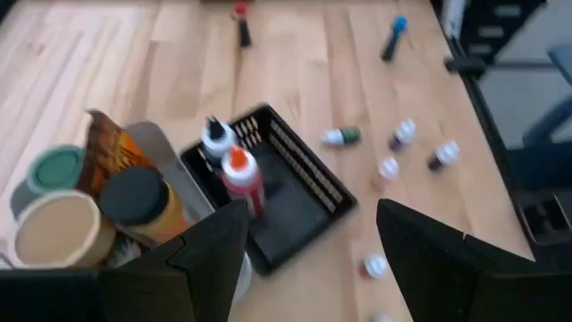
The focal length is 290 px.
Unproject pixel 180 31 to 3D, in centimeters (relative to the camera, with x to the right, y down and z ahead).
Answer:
(-17.3, -21.3, 46.4)

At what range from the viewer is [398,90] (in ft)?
1.352

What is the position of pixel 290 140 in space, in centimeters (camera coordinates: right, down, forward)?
(0.2, -2.5, 31.6)

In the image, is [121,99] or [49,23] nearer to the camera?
[121,99]

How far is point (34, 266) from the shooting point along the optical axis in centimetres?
18.7

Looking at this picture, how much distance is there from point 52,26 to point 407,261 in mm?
621

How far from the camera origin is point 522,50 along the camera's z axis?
1450mm

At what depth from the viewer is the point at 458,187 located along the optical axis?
34.2 cm

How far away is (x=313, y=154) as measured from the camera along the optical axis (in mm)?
296

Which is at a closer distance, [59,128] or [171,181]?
[171,181]

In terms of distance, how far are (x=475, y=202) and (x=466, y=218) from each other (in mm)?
25

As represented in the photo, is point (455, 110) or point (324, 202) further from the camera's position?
point (455, 110)

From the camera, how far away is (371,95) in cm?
40.7

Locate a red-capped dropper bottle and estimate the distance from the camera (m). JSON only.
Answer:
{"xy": [240, 174], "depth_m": 0.237}

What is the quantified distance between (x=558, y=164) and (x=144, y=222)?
835 millimetres

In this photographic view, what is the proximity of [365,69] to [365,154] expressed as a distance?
0.147m

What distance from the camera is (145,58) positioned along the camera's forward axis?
435 millimetres

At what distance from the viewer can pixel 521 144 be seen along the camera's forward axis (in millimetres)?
686

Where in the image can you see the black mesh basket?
[299,179]
